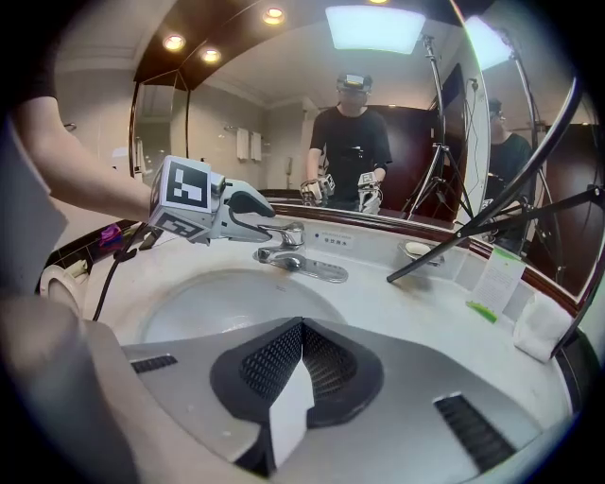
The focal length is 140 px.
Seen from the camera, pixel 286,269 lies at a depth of fourteen inches.
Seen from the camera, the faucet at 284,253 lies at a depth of eleven inches.
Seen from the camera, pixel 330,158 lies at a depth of thirty-five inches.
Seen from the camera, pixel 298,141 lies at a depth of sixty-three inches.
